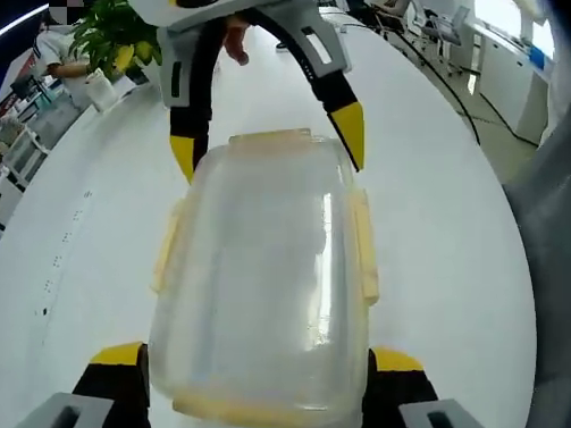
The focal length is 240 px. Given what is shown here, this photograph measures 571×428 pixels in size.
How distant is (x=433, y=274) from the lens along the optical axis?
0.543ft

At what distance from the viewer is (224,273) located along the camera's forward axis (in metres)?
0.179

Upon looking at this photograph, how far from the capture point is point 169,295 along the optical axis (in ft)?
0.547

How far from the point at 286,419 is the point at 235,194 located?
0.188m

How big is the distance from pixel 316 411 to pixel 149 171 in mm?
335

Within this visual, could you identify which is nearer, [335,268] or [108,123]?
[335,268]

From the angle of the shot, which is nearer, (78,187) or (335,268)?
(335,268)

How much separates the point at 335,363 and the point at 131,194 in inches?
12.08

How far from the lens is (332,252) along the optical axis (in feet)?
0.581

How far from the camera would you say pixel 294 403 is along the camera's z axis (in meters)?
0.114

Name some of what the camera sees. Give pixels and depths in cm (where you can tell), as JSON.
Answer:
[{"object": "clear plastic food container", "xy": [262, 275]}, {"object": "yellow latches", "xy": [364, 245], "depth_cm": 17.6}, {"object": "white bench", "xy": [467, 253]}, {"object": "potted plant", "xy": [115, 36]}]

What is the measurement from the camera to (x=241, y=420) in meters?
0.107

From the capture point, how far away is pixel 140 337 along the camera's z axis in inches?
6.44

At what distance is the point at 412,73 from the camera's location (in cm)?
37.7

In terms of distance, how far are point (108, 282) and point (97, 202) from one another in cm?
15.8

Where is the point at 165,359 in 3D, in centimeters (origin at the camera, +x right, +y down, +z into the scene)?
(-8.6, 10.5, 13.6)

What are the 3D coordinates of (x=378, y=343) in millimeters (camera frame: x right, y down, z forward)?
(69, 89, 144)

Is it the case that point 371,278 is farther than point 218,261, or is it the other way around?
point 218,261
